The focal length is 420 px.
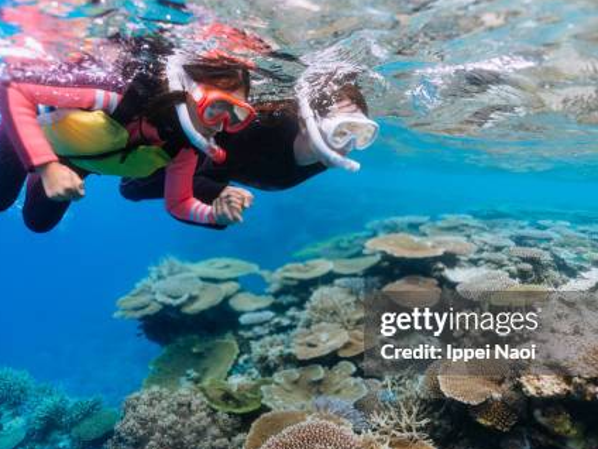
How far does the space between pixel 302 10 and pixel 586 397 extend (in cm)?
604

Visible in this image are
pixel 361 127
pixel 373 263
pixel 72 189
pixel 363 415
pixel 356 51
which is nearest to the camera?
pixel 72 189

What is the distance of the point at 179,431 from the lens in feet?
17.1

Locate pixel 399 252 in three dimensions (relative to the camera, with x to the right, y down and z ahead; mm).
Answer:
(2089, 582, 8782)

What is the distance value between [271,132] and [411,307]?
4921mm

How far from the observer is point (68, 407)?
9.75 meters

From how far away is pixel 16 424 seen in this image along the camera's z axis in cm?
1021

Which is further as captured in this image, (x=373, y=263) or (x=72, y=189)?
(x=373, y=263)

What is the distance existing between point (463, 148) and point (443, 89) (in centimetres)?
1556

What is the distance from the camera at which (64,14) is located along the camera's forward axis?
256 inches

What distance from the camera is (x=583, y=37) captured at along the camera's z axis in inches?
286

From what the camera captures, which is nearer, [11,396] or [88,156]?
[88,156]

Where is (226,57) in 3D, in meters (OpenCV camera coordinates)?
(-1.36, -3.11, 7.87)

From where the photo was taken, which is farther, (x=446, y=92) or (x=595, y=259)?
(x=446, y=92)

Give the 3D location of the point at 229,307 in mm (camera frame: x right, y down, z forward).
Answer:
(-1717, 2027, 10151)

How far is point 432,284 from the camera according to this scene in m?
8.38

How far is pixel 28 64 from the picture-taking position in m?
8.65

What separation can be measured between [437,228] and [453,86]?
4.50 meters

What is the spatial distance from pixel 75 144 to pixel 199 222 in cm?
132

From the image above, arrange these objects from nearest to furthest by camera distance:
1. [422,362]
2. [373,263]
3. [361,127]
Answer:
[361,127]
[422,362]
[373,263]

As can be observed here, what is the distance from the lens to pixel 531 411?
14.2 feet

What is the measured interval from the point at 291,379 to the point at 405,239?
14.5ft

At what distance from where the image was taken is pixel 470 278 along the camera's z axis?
25.3 ft
